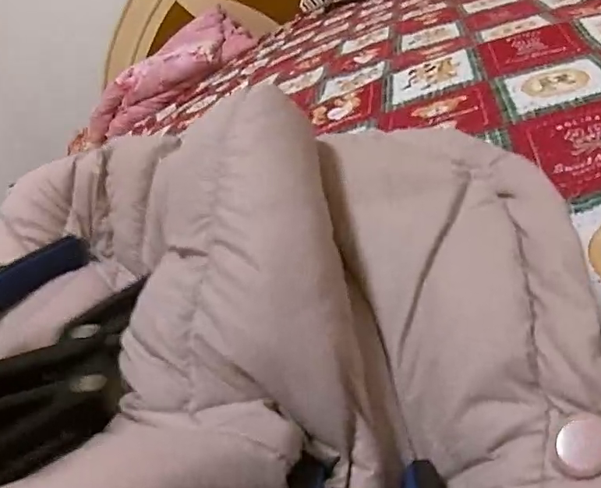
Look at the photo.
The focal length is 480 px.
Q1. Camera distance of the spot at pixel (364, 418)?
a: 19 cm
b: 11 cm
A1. b: 11 cm

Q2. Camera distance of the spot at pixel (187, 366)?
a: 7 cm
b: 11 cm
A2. b: 11 cm

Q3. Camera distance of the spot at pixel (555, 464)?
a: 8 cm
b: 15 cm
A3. a: 8 cm

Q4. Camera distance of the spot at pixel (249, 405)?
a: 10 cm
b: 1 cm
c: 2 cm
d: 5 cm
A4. a: 10 cm

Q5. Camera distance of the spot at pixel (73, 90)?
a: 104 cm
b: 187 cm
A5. b: 187 cm

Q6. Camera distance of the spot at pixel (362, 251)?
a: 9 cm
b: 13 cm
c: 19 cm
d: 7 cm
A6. b: 13 cm

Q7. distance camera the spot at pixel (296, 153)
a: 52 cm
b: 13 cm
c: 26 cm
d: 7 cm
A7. b: 13 cm

